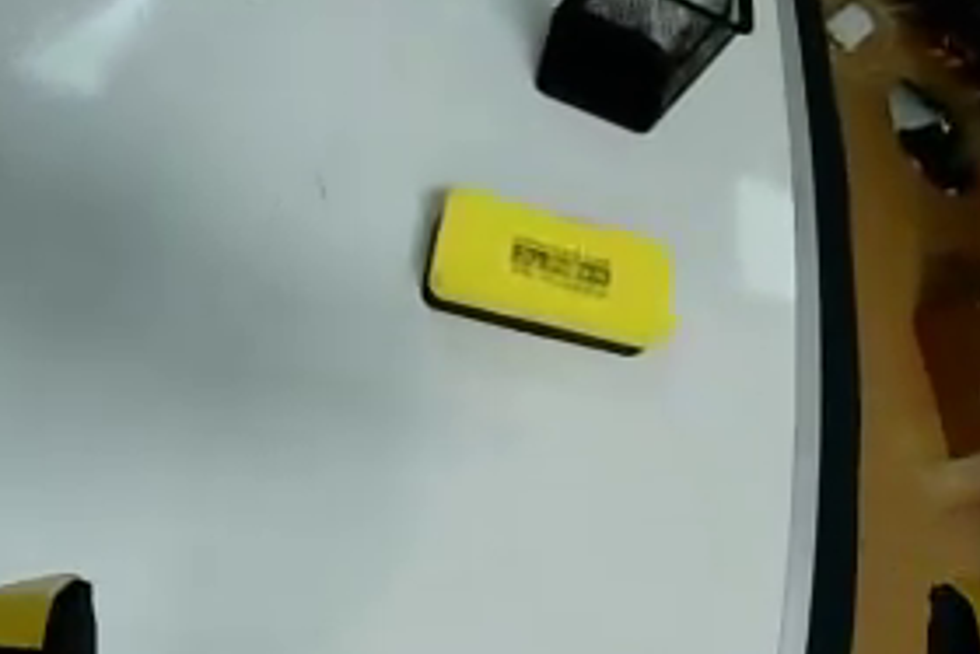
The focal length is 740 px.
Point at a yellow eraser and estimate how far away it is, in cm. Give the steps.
Pixel: (519, 267)
Edge pixels: (435, 242), (668, 306)
Span in the image = sqrt((668 - 435)^2 + (306 - 242)^2) = 242 px
True span: about 10.9 cm
Distance from the camera = focal length * true span / span in the image = 740 * 10.9 / 242 = 33.3 cm
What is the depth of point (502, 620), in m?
0.28
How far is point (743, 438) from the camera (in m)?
0.35
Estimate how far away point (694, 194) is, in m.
0.40
